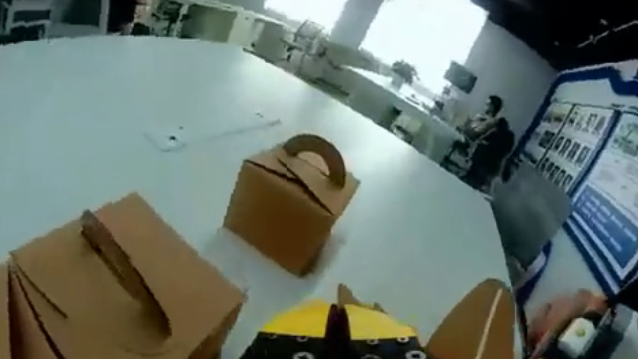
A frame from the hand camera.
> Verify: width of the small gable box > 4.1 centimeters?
Yep
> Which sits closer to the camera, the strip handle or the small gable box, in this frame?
The strip handle
